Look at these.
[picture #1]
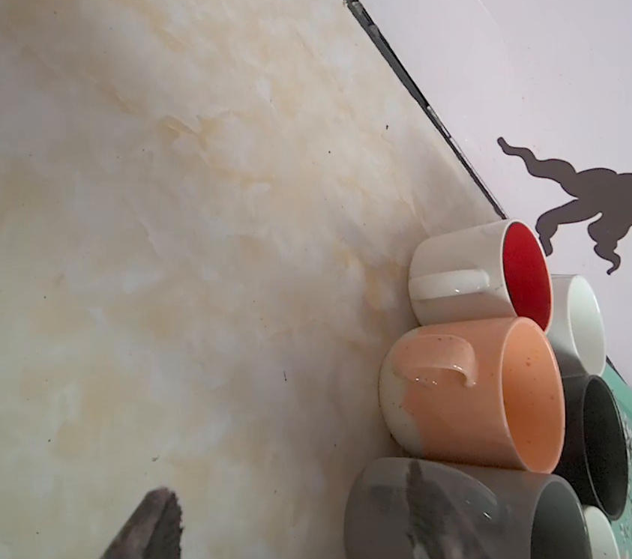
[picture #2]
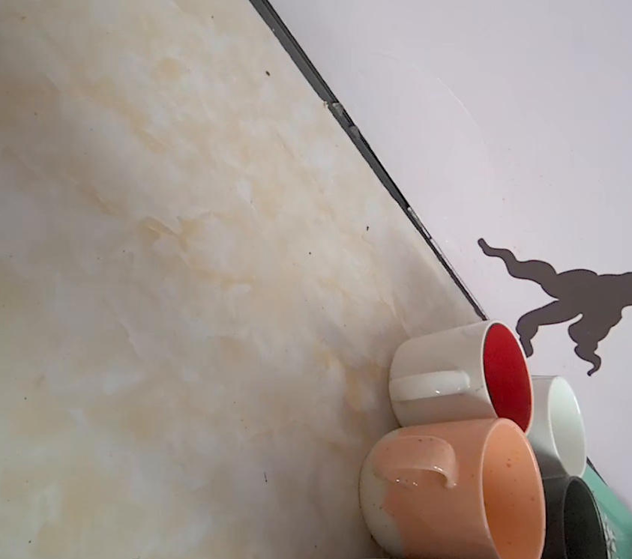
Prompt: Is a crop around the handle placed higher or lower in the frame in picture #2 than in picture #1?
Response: lower

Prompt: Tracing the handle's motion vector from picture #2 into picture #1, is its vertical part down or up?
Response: up

